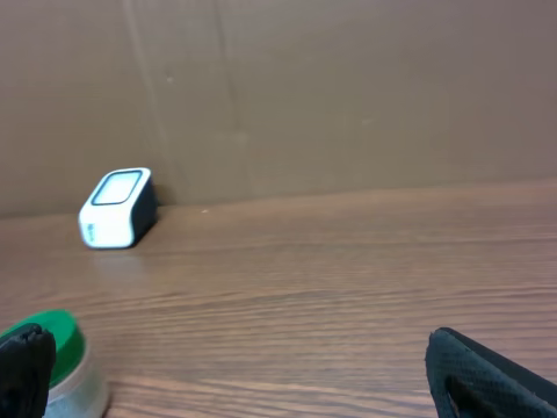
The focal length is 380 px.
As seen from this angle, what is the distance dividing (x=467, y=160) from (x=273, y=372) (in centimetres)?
44.1

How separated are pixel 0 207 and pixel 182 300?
0.63 meters

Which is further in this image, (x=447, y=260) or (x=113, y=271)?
(x=113, y=271)

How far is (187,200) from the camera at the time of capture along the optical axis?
68.7 cm

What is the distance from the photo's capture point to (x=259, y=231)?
0.55 m

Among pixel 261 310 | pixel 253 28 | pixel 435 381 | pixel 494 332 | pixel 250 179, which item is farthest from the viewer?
pixel 250 179

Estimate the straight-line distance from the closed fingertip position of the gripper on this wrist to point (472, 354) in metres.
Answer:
0.05

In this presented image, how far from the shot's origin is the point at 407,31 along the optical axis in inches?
20.48

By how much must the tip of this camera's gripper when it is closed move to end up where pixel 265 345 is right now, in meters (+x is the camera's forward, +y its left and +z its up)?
(0.254, 0.005, -0.092)

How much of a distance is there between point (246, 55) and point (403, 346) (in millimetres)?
446

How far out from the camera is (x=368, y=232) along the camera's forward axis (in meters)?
0.51

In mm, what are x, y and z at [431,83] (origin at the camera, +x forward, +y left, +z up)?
(544, -213, 177)

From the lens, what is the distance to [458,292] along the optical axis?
381mm

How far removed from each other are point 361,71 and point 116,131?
1.392ft

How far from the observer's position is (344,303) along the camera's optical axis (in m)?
0.39

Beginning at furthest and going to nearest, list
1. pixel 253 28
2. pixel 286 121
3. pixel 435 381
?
pixel 286 121 > pixel 253 28 > pixel 435 381

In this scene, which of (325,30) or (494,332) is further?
(325,30)

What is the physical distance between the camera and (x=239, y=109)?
59.9cm

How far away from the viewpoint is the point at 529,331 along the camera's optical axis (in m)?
0.33

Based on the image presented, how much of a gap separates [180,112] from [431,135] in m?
0.39

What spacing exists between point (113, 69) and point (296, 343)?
52.3 centimetres

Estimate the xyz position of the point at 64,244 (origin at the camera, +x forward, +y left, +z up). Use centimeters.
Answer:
(60.5, 36.1, -6.0)

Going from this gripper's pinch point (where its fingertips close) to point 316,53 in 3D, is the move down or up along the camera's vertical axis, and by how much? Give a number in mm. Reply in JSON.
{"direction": "up", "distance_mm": 258}

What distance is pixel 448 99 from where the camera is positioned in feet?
1.81

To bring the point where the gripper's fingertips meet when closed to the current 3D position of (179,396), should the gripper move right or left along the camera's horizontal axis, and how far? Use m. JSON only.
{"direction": "left", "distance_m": 0.075}

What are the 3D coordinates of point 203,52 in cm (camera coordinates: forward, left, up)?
(56.8, 11.5, 24.0)

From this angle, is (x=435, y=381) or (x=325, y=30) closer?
(x=435, y=381)
